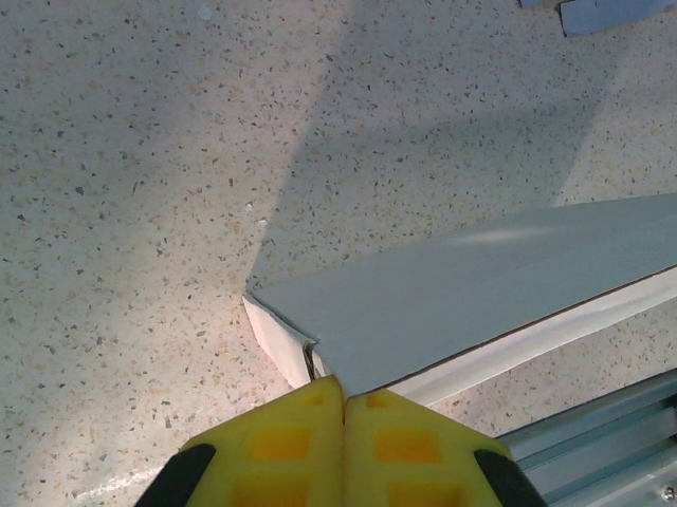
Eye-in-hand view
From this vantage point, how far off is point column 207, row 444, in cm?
6.4 cm
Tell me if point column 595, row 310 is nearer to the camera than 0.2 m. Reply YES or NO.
YES
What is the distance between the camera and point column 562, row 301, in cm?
11.3 cm
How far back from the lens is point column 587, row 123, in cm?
31.0 cm
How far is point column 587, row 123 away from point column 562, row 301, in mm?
260 mm
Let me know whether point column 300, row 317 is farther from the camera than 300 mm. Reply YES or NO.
NO
